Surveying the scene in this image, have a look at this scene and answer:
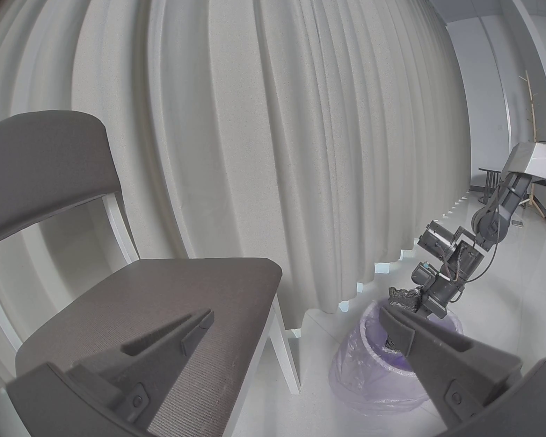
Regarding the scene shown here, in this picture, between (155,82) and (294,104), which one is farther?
(294,104)

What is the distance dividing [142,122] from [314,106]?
1.445 feet

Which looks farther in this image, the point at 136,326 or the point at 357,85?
the point at 357,85

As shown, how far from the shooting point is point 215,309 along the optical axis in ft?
0.686

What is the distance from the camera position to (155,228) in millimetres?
406

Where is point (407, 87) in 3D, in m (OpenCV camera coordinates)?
(0.652, -0.660, 0.631)

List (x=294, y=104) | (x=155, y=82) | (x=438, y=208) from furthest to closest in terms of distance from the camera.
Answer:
(x=438, y=208), (x=294, y=104), (x=155, y=82)

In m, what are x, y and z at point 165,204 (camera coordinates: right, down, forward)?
(-0.271, -0.034, 0.424)

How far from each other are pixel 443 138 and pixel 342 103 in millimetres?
1189

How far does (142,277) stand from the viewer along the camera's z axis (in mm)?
297

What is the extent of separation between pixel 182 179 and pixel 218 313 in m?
0.291

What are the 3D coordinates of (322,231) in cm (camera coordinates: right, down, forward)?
(15.3, 4.3, 55.3)

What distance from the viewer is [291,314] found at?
1.911ft

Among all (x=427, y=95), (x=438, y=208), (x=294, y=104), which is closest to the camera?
(x=294, y=104)

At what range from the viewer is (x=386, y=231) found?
0.792 metres

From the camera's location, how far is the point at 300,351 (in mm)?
532

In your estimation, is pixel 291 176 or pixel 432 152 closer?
pixel 291 176

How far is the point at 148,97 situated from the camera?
341mm

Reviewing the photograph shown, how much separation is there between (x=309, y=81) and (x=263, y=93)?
0.145 m

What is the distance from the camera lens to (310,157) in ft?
1.629

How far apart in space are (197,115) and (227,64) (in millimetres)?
166

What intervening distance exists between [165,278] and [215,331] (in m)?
0.170

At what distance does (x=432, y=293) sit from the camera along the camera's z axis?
0.223m
